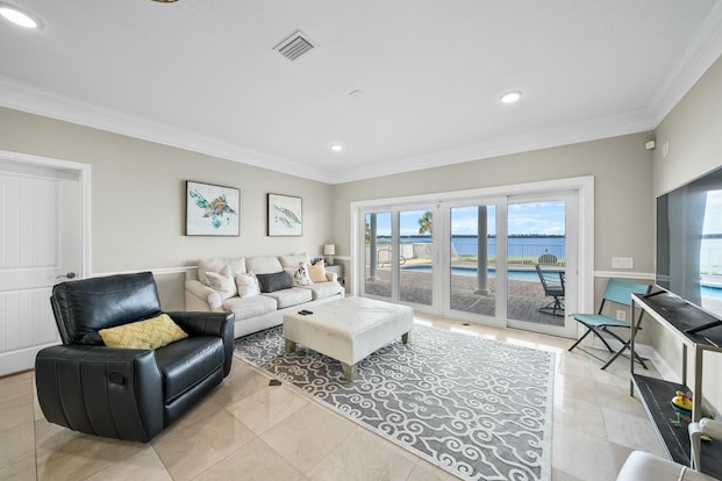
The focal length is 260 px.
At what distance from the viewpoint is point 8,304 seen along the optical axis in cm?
251

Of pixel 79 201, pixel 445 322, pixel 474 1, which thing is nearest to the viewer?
pixel 474 1

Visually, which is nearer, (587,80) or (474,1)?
(474,1)

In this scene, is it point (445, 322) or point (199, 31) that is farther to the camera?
point (445, 322)

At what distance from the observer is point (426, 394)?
2213mm

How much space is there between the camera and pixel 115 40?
189 cm

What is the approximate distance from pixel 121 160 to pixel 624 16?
4777 mm

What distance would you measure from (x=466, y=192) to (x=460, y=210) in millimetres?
318

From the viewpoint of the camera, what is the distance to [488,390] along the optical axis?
7.46 ft

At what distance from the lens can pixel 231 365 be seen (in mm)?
2671

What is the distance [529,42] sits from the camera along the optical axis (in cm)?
193

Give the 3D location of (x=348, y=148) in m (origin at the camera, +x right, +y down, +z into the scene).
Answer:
(-0.21, -1.48, 4.20)

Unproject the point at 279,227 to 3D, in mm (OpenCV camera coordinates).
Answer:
(-1525, -246, 4855)

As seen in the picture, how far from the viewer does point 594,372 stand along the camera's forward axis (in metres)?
2.61

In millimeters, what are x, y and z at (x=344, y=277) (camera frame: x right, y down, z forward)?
(-364, 800, 5680)

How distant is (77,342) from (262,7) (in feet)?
8.61

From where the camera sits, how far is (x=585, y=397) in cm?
220

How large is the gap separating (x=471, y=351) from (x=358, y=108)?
3038 mm

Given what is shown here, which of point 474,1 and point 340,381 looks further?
point 340,381

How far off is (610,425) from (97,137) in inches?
215

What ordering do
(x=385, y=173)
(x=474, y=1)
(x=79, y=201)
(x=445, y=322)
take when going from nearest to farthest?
(x=474, y=1) → (x=79, y=201) → (x=445, y=322) → (x=385, y=173)

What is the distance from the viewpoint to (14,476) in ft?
4.64

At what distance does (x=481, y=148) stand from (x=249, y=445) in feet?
14.1
